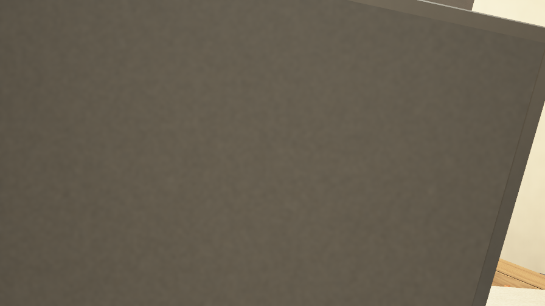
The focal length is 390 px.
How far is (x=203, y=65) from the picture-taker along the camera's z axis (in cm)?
22.0

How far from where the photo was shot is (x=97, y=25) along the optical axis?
0.710 ft

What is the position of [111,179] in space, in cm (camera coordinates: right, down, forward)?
(-9.3, 1.5, 22.8)

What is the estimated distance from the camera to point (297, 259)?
0.777 feet

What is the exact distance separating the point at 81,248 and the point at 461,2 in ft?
1.70

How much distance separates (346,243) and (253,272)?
5.8 cm

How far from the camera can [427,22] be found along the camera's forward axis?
8.64 inches

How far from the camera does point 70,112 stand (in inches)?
8.76

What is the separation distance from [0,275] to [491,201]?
0.966 feet

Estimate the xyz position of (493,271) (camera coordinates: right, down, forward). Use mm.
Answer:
(135, 73, 241)

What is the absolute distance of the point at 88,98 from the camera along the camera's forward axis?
222mm

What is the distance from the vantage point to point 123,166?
227mm

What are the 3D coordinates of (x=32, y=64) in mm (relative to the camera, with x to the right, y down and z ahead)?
(-133, -49, 219)

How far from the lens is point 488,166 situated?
231mm

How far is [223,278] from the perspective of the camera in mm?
238

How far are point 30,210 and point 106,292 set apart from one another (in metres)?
0.07

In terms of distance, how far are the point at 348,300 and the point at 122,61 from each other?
0.19 meters

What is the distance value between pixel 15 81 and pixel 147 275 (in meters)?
0.13
